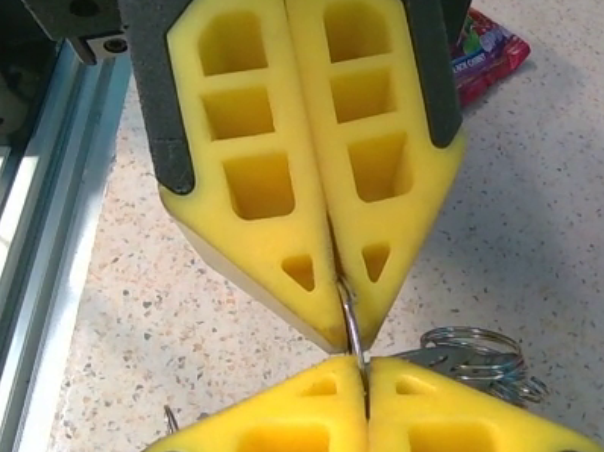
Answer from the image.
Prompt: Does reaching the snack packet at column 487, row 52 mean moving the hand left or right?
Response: For the snack packet at column 487, row 52, it's right.

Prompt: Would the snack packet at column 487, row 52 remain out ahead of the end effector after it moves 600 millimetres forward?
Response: No

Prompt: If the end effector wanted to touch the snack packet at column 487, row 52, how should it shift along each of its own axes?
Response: Move the gripper 85 millimetres to the right, 38 millimetres down and 337 millimetres forward.

